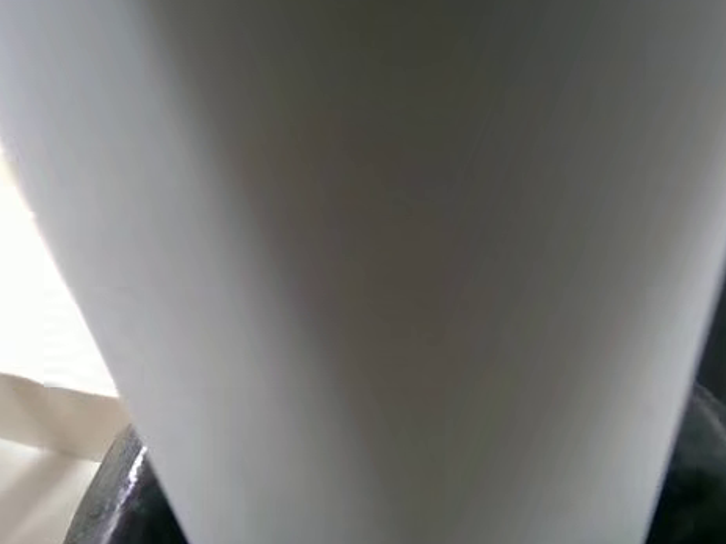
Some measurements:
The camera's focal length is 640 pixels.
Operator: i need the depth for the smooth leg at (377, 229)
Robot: Around 4.2 centimetres.
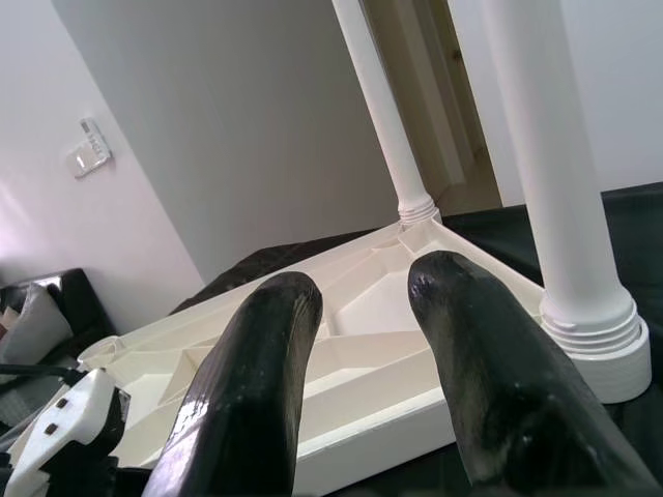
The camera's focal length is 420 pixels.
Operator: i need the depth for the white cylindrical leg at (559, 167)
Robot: Around 21.9 centimetres.
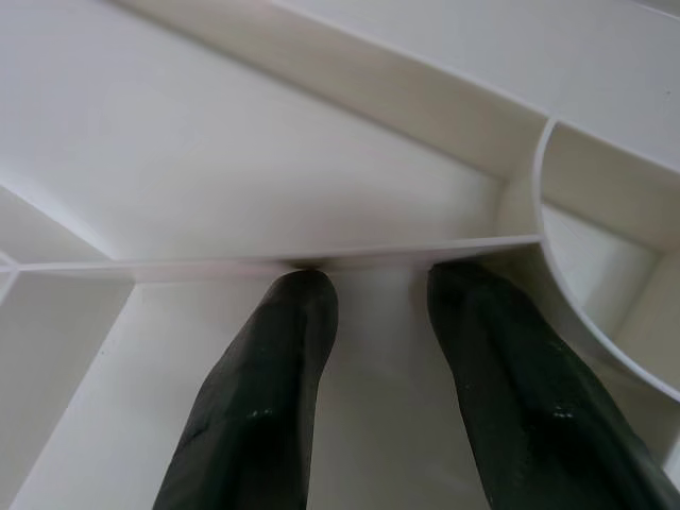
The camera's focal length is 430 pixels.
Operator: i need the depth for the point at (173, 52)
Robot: Around 13.6 centimetres.
